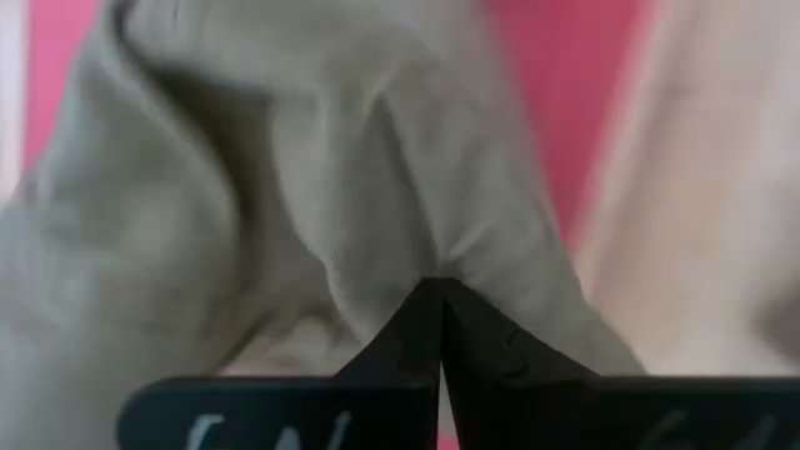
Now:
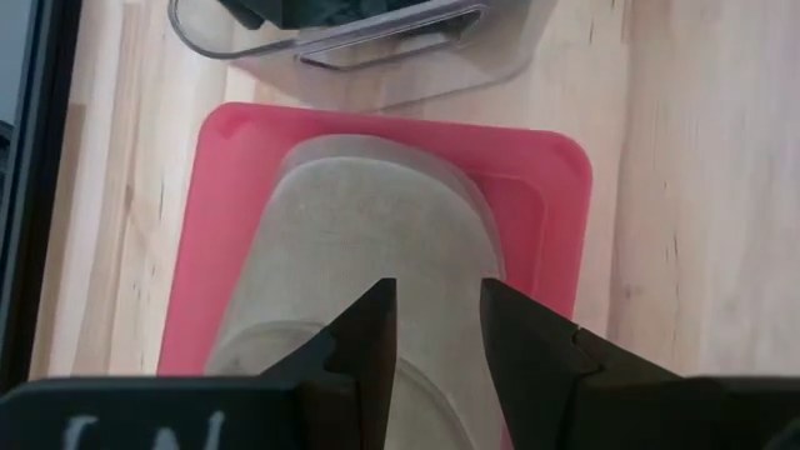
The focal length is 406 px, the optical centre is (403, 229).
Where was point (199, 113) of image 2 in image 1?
out of view
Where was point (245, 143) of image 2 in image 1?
out of view
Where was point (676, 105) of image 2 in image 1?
out of view
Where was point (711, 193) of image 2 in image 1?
out of view
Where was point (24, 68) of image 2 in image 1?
out of view
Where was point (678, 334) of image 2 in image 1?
[720, 151]
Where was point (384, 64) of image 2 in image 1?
out of view
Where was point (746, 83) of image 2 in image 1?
out of view
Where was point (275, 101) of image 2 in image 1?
out of view
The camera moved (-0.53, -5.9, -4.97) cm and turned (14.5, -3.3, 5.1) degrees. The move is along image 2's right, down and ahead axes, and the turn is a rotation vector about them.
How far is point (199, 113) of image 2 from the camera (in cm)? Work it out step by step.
In image 1: out of view, so can't triangulate
Depth ~ 28.1 cm
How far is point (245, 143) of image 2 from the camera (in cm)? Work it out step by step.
In image 1: out of view, so can't triangulate
Depth ~ 27.0 cm
